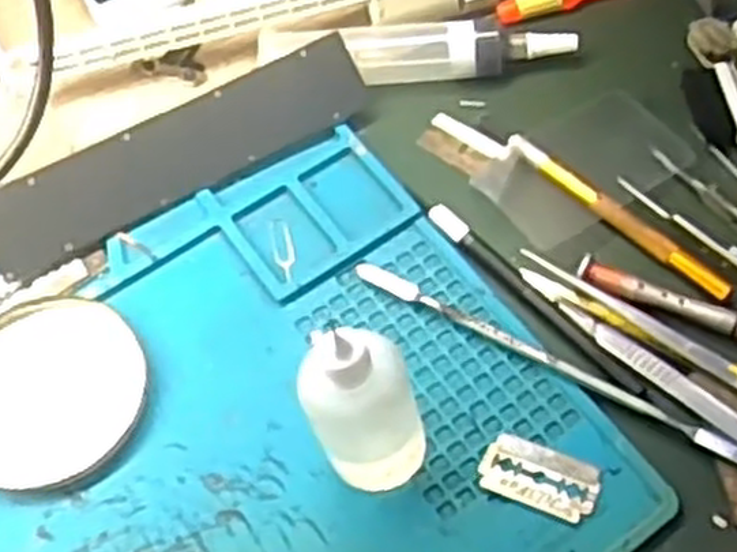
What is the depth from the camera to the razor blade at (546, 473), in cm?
36.7
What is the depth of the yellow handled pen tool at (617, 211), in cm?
42.4
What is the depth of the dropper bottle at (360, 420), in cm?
33.8
